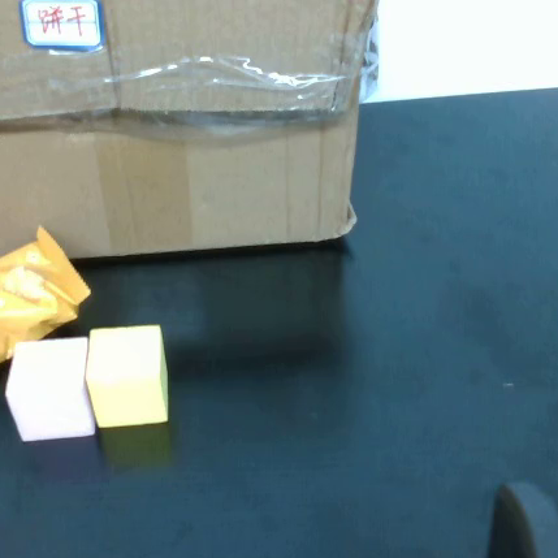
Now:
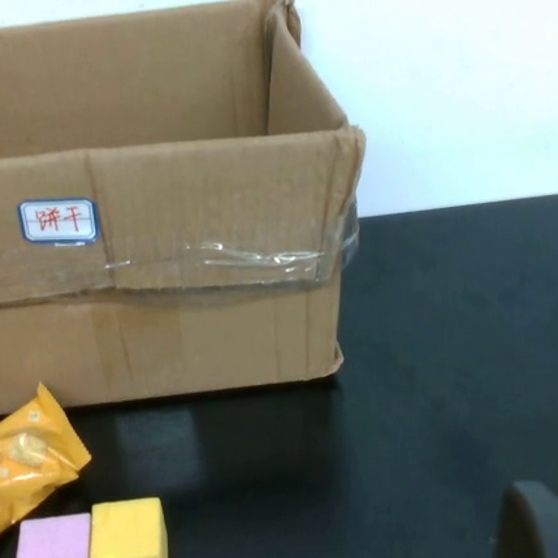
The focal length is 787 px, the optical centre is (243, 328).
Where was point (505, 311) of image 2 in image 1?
[528, 185]
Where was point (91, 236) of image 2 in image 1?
[96, 42]
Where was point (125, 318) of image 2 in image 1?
[130, 152]
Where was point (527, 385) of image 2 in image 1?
[549, 250]
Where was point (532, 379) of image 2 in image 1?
[555, 245]
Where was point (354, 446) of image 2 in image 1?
[366, 300]
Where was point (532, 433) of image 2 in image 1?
[554, 292]
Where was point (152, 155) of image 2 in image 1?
out of view
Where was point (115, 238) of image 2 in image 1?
[120, 46]
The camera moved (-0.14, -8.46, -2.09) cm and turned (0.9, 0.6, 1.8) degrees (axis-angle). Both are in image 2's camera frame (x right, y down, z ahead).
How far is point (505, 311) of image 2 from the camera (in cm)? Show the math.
Same point in image 1: (528, 185)
Lens distortion: small
Without the rotation = (528, 185) rotated by (-0.9, -0.6, -1.8) degrees = (514, 190)
Shift in y = 190 - 311 = -121 px
Pixels from centre = 190 - 328 = -138 px
Depth = (focal length * move down - pixels from centre * move ahead) / shift = (787 * (-8.46) - (-138) * (-2.09)) / (-121) = (-6658.02 - 288.42) / (-121) = -6946.44 / (-121) = 57.4 cm
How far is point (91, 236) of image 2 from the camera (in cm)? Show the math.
Same point in image 1: (96, 42)
Lens distortion: small
Without the rotation = (96, 42) rotated by (-0.9, -0.6, -1.8) degrees = (80, 60)
Shift in y = 60 - 236 = -176 px
Pixels from centre = 60 - 328 = -268 px
Depth = (focal length * move down - pixels from centre * move ahead) / shift = (787 * (-8.46) - (-268) * (-2.09)) / (-176) = (-6658.02 - 560.12) / (-176) = -7218.14 / (-176) = 41.0 cm
